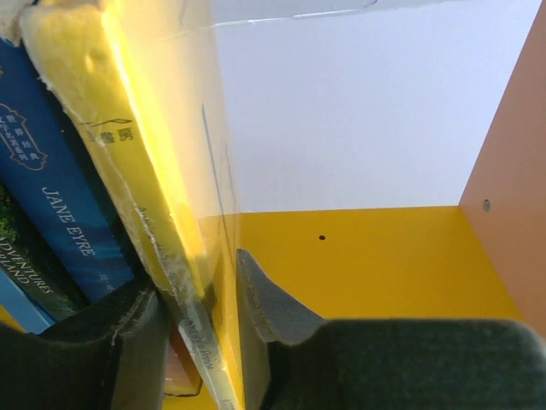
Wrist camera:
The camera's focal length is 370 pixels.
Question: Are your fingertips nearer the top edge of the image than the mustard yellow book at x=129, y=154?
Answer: no

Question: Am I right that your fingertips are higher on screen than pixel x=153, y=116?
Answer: no

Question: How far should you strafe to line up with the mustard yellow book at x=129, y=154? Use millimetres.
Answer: left: 12 millimetres

